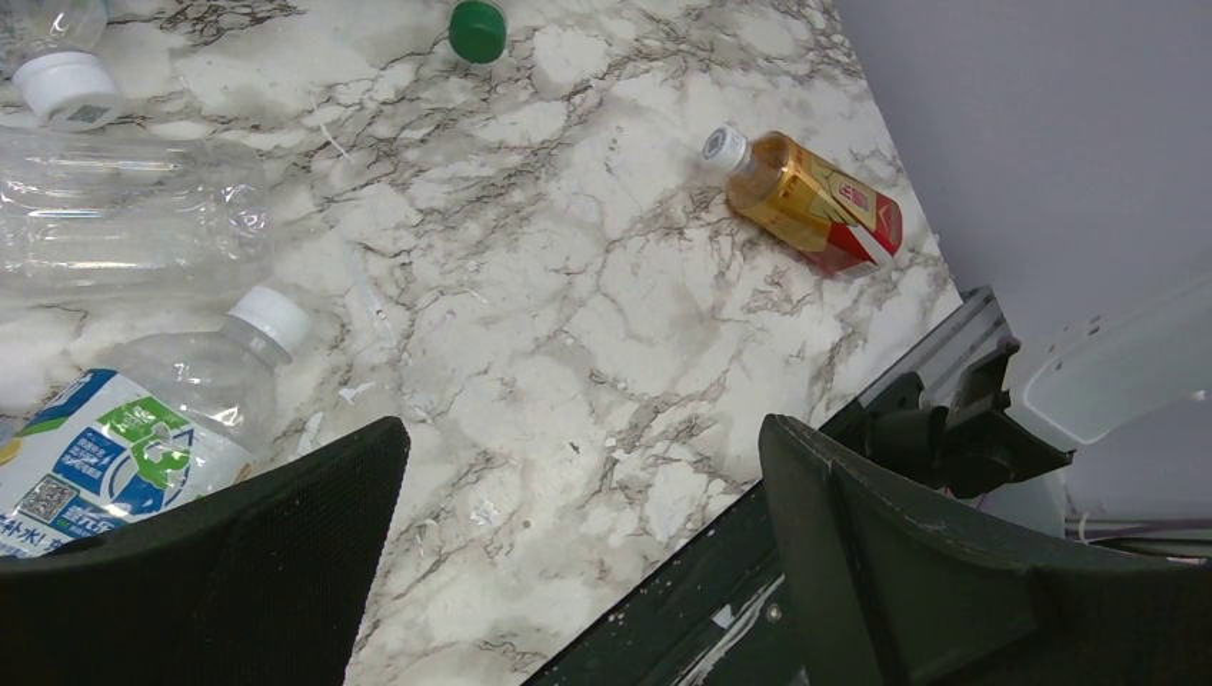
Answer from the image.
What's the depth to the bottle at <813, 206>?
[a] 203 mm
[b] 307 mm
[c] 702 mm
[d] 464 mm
d

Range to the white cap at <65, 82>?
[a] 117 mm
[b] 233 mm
b

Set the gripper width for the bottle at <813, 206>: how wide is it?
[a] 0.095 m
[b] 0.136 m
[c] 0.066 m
c

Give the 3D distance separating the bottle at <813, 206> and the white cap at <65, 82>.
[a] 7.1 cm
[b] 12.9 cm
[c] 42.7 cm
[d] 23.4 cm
c

